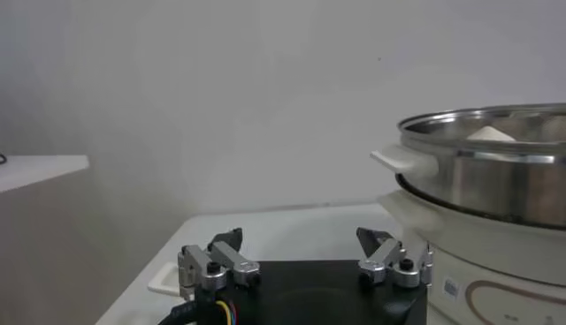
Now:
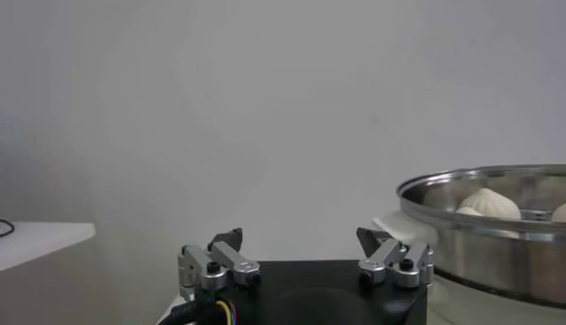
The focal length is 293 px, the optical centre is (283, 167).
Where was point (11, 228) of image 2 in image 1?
[3, 159]
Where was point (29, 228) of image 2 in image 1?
[22, 159]
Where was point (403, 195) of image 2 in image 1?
[405, 129]
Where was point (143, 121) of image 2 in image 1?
[135, 56]
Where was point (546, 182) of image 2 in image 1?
[553, 122]
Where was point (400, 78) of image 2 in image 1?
[410, 13]
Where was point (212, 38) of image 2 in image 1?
out of view
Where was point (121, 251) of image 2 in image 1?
[119, 190]
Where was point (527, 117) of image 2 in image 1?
[542, 60]
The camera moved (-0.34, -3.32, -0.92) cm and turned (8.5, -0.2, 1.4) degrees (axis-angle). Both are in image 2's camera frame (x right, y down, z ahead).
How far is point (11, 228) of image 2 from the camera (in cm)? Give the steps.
Match in image 1: (3, 159)
Lens distortion: small
Corrected for the turn = (3, 159) rotated by (-8.5, 0.2, -1.4) degrees = (3, 209)
Shift in y = 209 - 228 = -19 px
Pixels from centre = 209 - 167 = 42 px
Depth = (focal length · move down - pixels from centre · move ahead) / shift = (293 · (-3.32) - 42 · (-0.92)) / (-19) = (-972.76 - (-38.64)) / (-19) = -934.12 / (-19) = 49.2 cm
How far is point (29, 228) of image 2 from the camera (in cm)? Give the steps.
Match in image 1: (22, 159)
Lens distortion: small
Corrected for the turn = (22, 159) rotated by (-8.5, 0.2, -1.4) degrees = (22, 209)
Shift in y = 209 - 228 = -19 px
Pixels from centre = 209 - 167 = 42 px
Depth = (focal length · move down - pixels from centre · move ahead) / shift = (293 · (-3.32) - 42 · (-0.92)) / (-19) = (-972.76 - (-38.64)) / (-19) = -934.12 / (-19) = 49.2 cm
